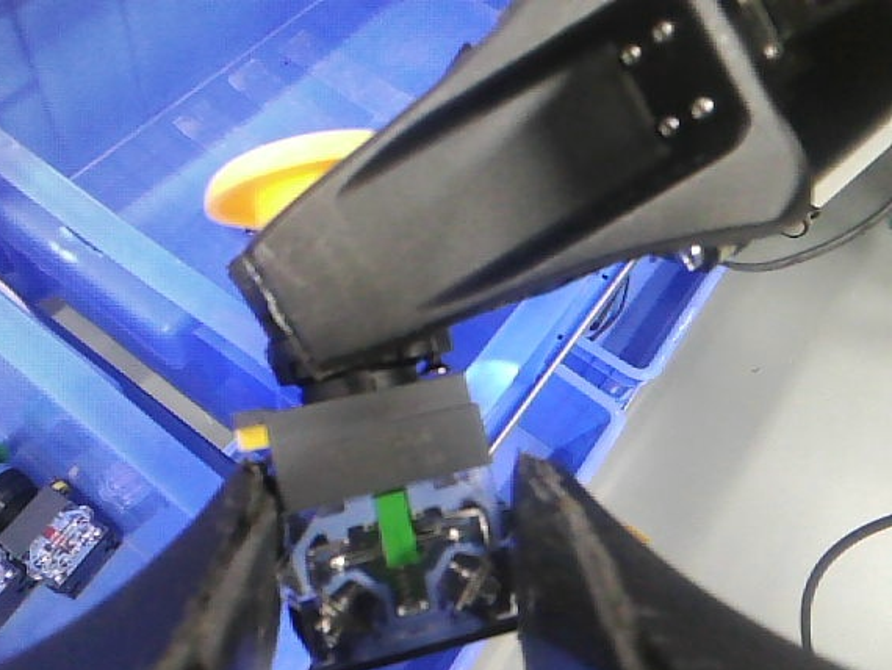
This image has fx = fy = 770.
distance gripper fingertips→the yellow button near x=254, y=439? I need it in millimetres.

28

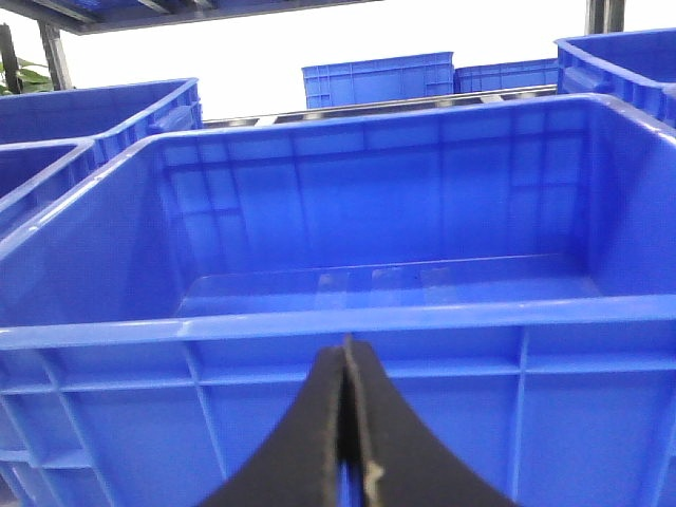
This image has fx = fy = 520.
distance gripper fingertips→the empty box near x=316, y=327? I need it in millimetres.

87

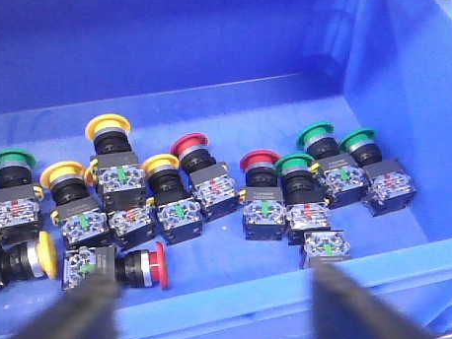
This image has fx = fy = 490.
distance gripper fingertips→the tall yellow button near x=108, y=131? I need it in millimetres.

309

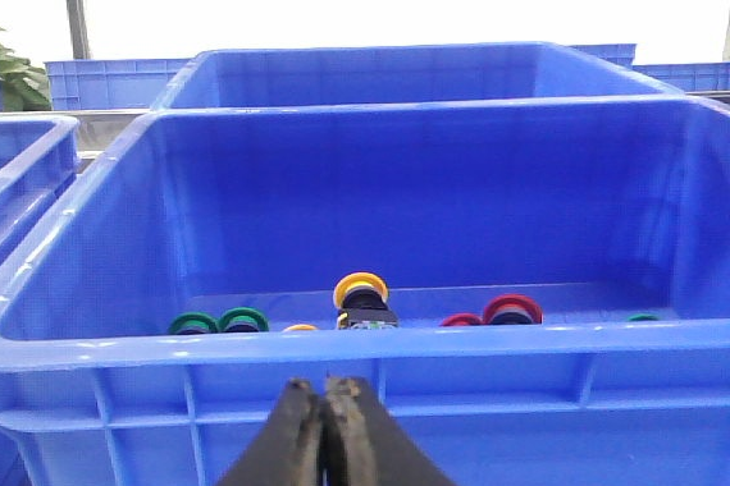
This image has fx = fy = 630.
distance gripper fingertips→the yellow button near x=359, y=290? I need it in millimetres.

317

